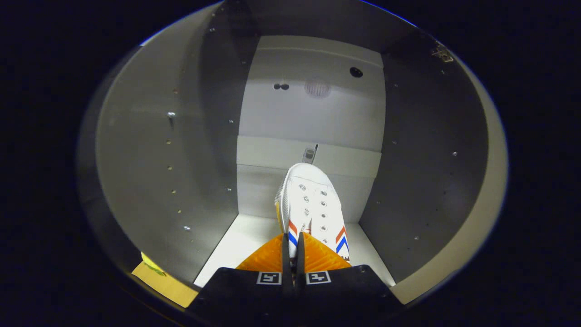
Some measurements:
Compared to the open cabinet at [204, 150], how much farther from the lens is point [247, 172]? 5.3 inches.
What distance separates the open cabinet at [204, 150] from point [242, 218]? 9.1 inches.
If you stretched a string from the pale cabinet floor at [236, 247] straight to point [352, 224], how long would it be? 12.0 inches.
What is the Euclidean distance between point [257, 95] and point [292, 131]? 5.2 inches.
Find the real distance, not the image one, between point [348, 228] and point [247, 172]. 12.0 inches.
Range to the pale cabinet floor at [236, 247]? 9.5 inches.
